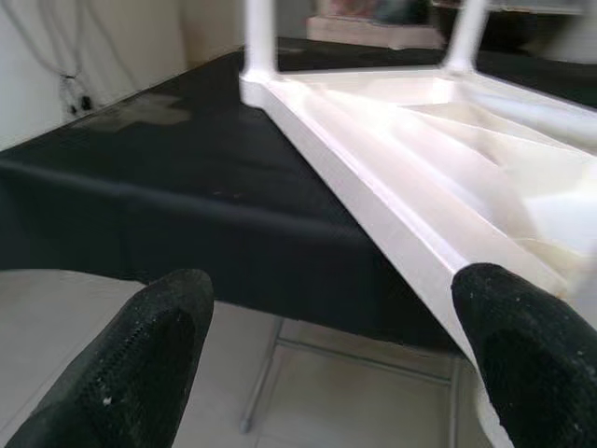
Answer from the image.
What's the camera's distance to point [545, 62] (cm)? Approximately 82.9 cm.
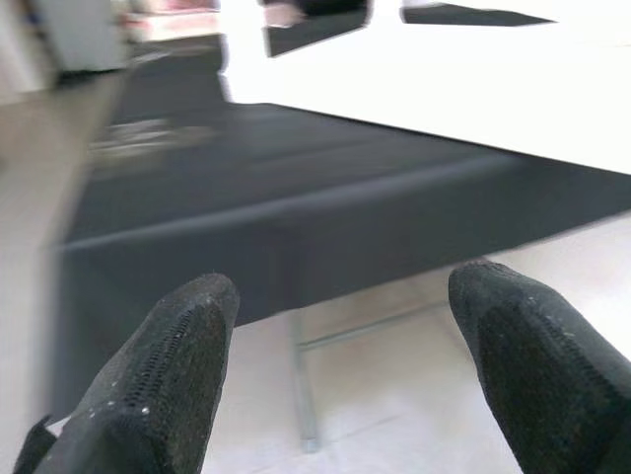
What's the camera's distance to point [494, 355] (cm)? Approximately 7.8 cm.
